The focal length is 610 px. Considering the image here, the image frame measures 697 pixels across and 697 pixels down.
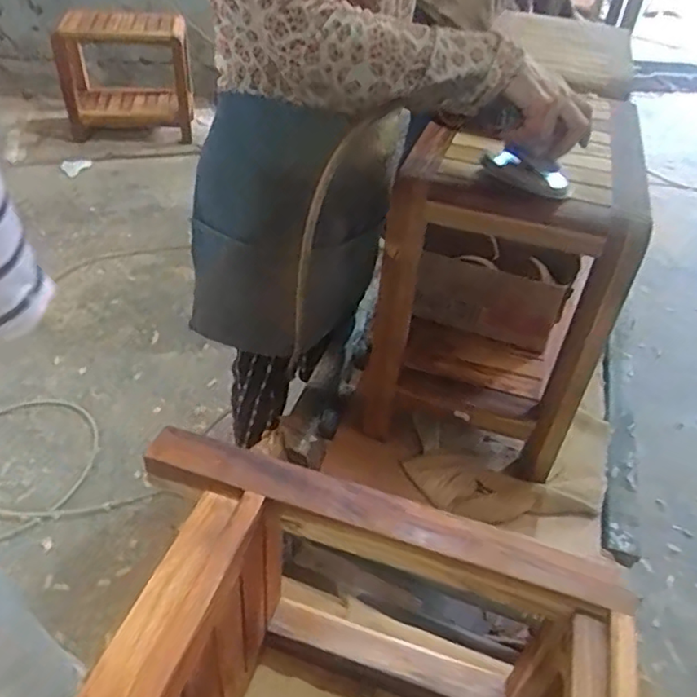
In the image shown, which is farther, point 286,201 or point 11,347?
point 11,347

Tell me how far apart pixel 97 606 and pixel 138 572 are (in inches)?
3.70

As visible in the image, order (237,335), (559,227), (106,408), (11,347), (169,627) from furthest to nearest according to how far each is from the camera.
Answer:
1. (11,347)
2. (106,408)
3. (237,335)
4. (559,227)
5. (169,627)

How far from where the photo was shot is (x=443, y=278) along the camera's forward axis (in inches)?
39.93

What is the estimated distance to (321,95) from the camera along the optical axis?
0.646m

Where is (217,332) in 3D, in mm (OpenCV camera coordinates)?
(-193, -24, 903)

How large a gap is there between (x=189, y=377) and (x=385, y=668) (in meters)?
1.114

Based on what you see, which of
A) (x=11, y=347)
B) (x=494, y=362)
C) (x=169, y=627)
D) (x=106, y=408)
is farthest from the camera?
(x=11, y=347)

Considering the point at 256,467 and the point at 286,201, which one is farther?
the point at 286,201

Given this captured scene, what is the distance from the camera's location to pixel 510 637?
1.172m

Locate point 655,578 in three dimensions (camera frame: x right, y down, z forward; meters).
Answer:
(0.674, 0.505, 1.340)

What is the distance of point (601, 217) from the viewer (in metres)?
0.729

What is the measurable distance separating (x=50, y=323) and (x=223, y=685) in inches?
59.38

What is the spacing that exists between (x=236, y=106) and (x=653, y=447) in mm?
1338

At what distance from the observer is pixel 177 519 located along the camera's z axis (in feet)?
4.339

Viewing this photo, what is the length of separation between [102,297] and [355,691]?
1609mm

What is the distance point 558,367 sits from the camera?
0.898 m

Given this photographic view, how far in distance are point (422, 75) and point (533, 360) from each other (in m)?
0.552

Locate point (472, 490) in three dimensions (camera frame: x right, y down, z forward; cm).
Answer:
(19.5, 22.3, 96.1)

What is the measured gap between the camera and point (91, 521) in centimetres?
131.1

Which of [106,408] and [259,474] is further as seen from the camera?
[106,408]

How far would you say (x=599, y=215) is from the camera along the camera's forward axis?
732 millimetres

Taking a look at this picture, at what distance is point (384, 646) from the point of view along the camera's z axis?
72.5cm
